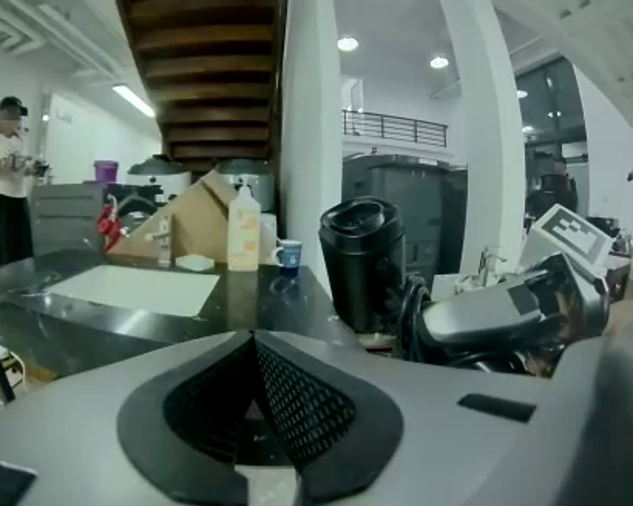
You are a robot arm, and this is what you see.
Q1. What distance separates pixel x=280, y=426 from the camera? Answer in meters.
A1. 0.093 meters

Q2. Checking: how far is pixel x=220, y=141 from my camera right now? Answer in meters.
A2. 2.340 meters

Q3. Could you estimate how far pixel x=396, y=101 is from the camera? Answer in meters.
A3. 4.639 meters

